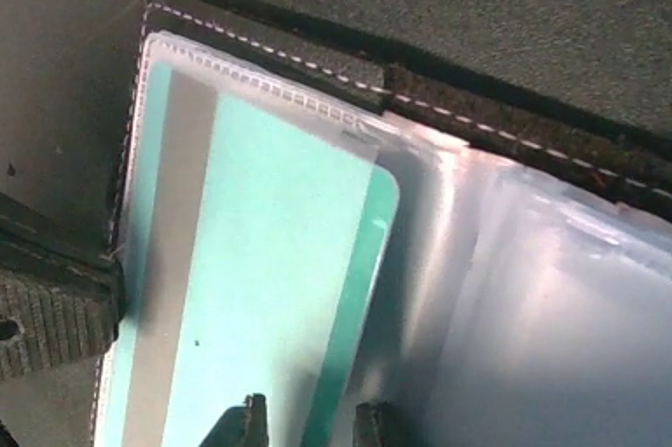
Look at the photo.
The teal-green credit card closer than 20 mm to the fingertips?
Answer: No
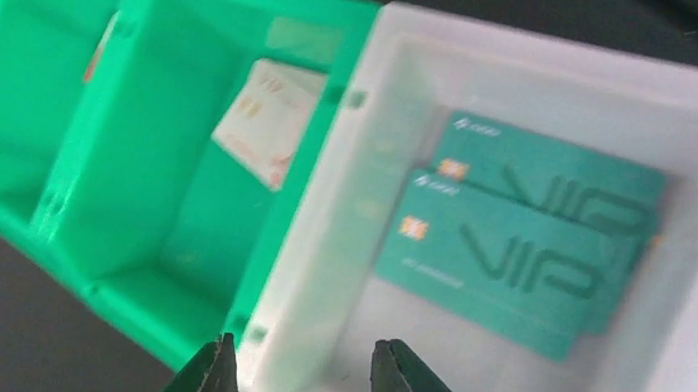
The white card located at (262,127) closer than 100 mm to the fingertips?
Answer: No
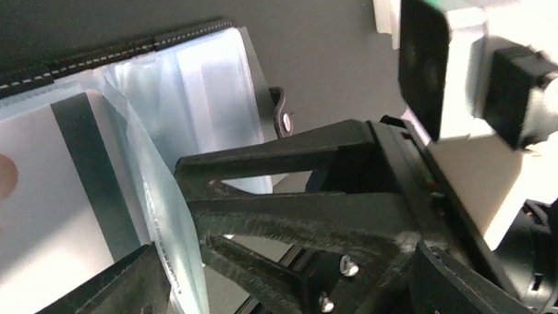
The card holder located at (95,126) closer than 50 mm to the fingertips?
Answer: No
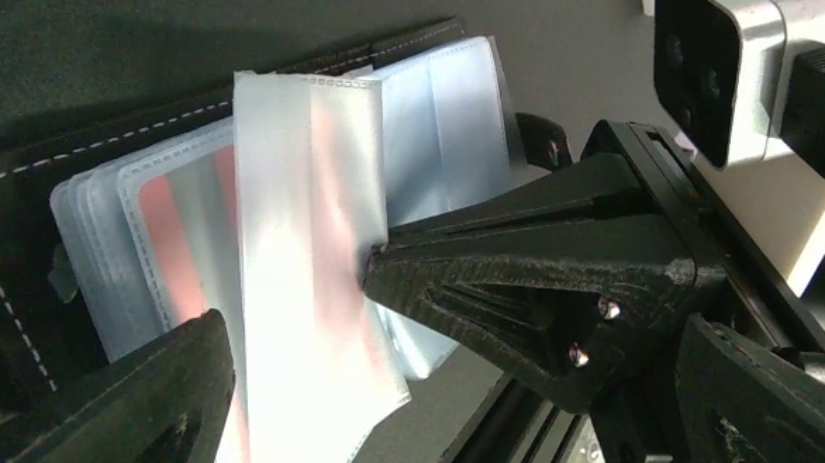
The card holder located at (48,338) closer than 90 mm to the fingertips?
Answer: Yes
